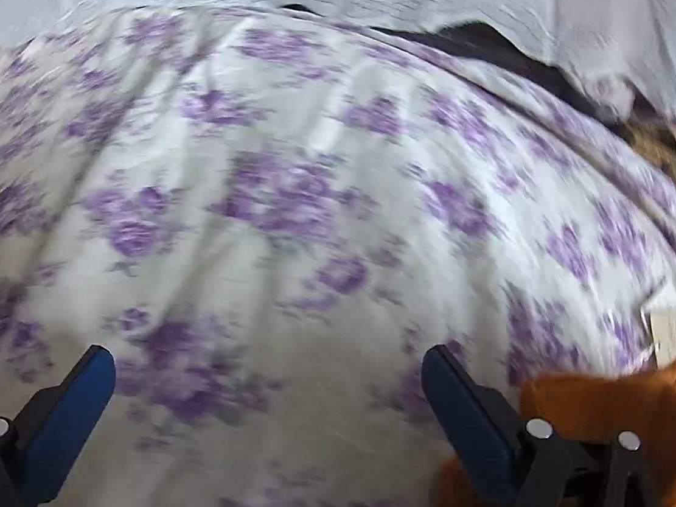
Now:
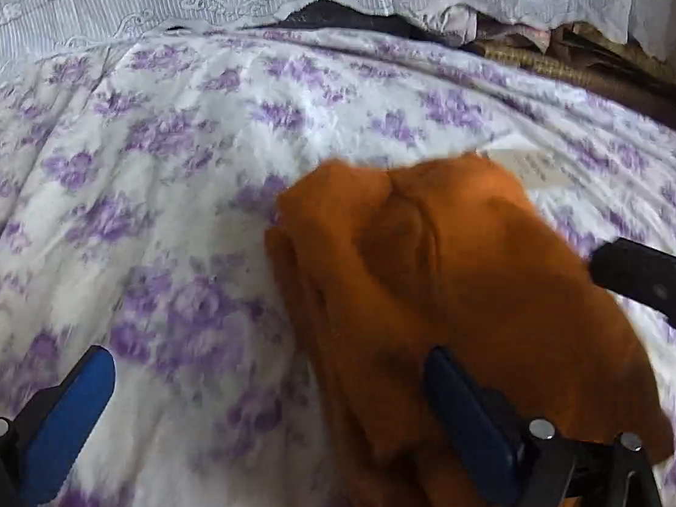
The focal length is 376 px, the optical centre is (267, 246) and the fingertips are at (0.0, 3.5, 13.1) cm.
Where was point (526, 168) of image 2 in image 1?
[674, 341]
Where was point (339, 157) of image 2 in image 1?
[521, 295]
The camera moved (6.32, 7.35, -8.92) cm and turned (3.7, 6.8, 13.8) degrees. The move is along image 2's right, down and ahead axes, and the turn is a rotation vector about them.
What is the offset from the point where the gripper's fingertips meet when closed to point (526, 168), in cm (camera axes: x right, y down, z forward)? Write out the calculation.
Same point in image 1: (674, 341)
Lens distortion: too large to triangulate
Estimated depth: about 25.4 cm
Right of the camera: about 21.7 cm
Down from the camera: about -6.4 cm
Offset = (right, down, depth) - fingertips = (21.7, -6.4, 25.4) - (0.0, 3.5, 13.1) = (21.7, -9.9, 12.3) cm
Would the fingertips close on that exact spot? no
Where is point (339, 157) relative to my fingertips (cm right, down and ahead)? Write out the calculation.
Same point in image 1: (521, 295)
Lens distortion: too large to triangulate
Estimated depth: about 25.5 cm
Right of the camera: about 5.1 cm
Down from the camera: about -6.2 cm
Offset = (right, down, depth) - fingertips = (5.1, -6.2, 25.5) - (0.0, 3.5, 13.1) = (5.1, -9.7, 12.4) cm
Would the fingertips close on that exact spot? no
